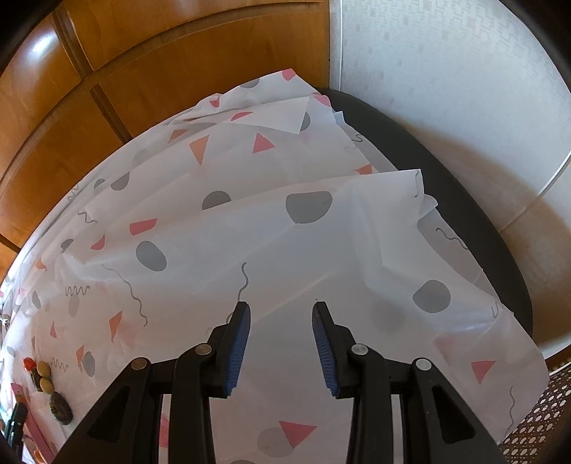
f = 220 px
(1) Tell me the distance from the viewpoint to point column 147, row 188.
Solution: I'd say 21.2 centimeters.
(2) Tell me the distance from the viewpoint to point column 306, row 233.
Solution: I'd say 14.9 centimeters.
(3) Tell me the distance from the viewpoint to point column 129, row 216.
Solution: I'd say 21.0 centimeters.
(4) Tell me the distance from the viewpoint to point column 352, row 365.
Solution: I'd say 7.0 centimeters.
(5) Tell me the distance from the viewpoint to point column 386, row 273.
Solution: I'd say 13.8 centimeters.
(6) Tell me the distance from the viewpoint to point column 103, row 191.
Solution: I'd say 19.6 centimeters.
